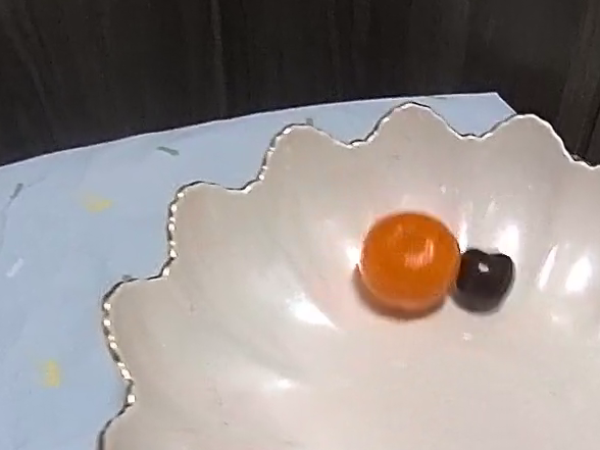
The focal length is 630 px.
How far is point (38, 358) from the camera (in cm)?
28.3
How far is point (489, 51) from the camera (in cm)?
42.4
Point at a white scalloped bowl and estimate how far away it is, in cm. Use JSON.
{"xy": [303, 444], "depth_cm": 24.5}
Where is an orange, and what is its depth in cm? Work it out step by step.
Position in the image: (411, 255)
Opposite edges: (399, 313), (419, 213)
Size in the image = sqrt((419 - 399)^2 + (313 - 213)^2) = 102 px
Physical size ≈ 4.5 cm
Distance = focal length * physical size / size in the image = 630 * 4.5 / 102 = 27.8 cm
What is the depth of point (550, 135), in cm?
27.8
